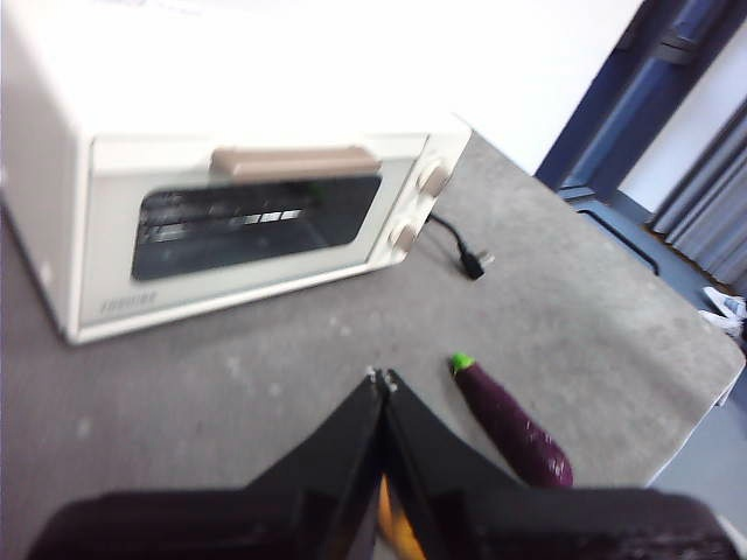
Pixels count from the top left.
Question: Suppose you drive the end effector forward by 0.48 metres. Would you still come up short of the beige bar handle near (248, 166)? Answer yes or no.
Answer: No

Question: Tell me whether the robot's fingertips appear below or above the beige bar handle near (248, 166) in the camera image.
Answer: The robot's fingertips appear below the beige bar handle near (248, 166) in the camera image.

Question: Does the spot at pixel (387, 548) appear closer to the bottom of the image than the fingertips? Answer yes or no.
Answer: Yes.

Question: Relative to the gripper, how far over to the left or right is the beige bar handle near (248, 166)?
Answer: The lateral offset of the beige bar handle near (248, 166) from the gripper fingertips is 3.5 inches to the left.

